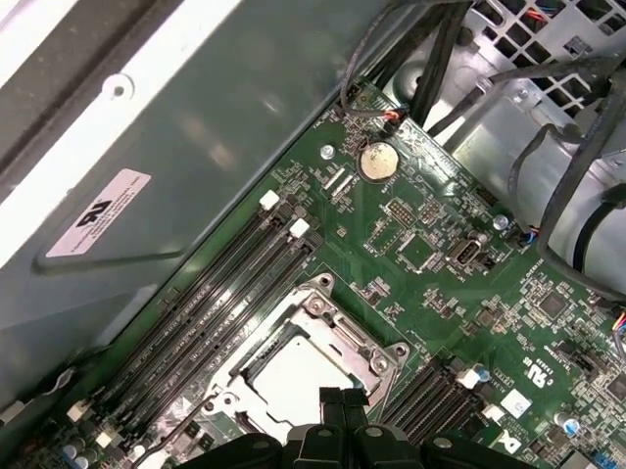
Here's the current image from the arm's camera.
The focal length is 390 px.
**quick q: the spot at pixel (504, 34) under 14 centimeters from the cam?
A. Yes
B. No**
B.

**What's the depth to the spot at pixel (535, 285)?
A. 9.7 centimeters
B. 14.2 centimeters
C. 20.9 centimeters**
C.

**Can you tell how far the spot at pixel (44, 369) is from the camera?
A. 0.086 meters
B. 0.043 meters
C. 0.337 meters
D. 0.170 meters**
D.

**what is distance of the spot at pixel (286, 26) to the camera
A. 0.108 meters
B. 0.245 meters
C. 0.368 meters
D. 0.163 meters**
A.

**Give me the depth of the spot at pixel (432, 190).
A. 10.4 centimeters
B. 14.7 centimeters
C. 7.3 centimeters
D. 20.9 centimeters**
D.

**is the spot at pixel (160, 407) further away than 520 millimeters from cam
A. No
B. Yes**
A.

